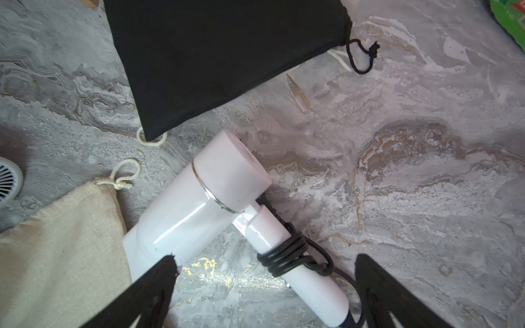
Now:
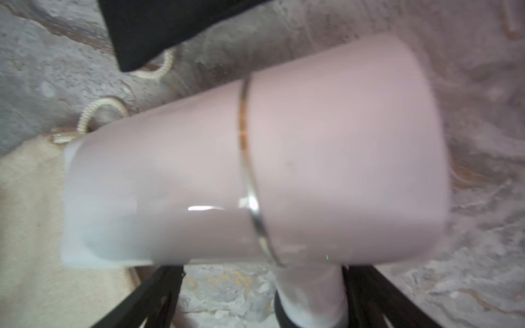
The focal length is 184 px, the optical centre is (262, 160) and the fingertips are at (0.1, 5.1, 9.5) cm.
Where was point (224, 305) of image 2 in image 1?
[197, 291]
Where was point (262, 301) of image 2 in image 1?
[223, 279]
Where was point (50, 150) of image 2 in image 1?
[93, 189]
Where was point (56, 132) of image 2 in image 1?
[97, 179]
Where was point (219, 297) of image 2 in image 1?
[194, 284]
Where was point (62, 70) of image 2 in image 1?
[104, 148]
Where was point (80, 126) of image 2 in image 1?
[111, 176]
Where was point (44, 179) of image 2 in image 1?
[84, 208]
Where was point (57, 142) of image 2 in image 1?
[98, 184]
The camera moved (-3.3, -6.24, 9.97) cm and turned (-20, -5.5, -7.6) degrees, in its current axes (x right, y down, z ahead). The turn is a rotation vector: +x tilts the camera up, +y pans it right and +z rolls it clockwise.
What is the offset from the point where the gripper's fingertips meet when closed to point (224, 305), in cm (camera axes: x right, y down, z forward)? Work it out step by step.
Match in image 1: (197, 291)
Lens distortion: small
With the camera's turn undone = (197, 291) rotated by (20, 5.5, 7.6) degrees = (214, 202)
Parallax in y = 202 - 305 = -103 px
Pixels from centre = 202 - 160 = 42 px
Depth = (focal length * move down - pixels from centre * move ahead) / parallax = (184 * (-6.24) - 42 * 9.97) / (-103) = (-1148.16 - 418.74) / (-103) = -1566.9 / (-103) = 15.2 cm
Right of the camera ~ -3.2 cm
Down from the camera ~ 11.2 cm
Offset = (right, down, depth) - fingertips = (-3.2, 11.2, 15.2) - (0.1, 5.1, 9.5) = (-3.3, 6.1, 5.7) cm
Between the fingers? no
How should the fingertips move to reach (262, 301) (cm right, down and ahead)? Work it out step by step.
Match in image 1: (223, 279)
Lens distortion: small
With the camera's turn undone = (223, 279) rotated by (20, 5.5, 7.6) degrees = (236, 197)
Parallax in y = 197 - 301 = -104 px
Pixels from centre = 197 - 160 = 37 px
Depth = (focal length * move down - pixels from centre * move ahead) / parallax = (184 * (-6.24) - 37 * 9.97) / (-104) = (-1148.16 - 368.89) / (-104) = -1517.05 / (-104) = 14.6 cm
Right of the camera ~ 0.0 cm
Down from the camera ~ 10.4 cm
Offset = (right, down, depth) - fingertips = (0.0, 10.4, 14.6) - (0.1, 5.1, 9.5) = (-0.1, 5.3, 5.1) cm
Between the fingers? no
